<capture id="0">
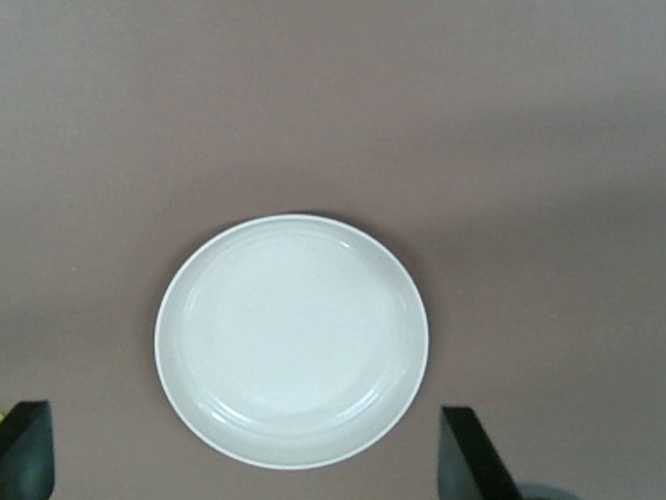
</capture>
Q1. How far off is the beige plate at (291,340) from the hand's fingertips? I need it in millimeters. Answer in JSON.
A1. {"estimate_mm": 341}

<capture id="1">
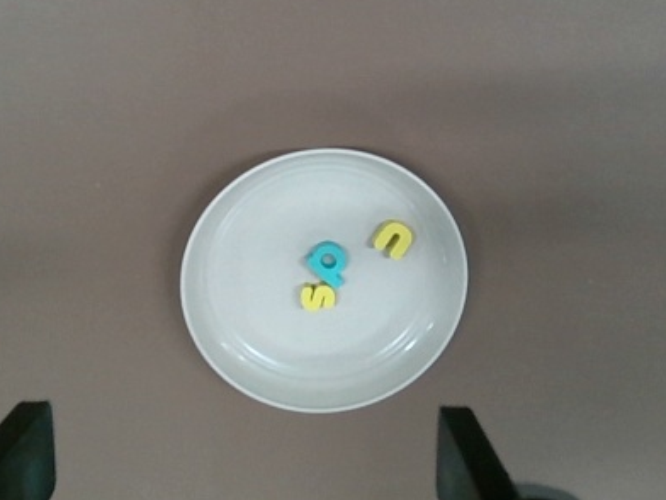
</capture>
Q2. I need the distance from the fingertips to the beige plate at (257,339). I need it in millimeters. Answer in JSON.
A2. {"estimate_mm": 326}

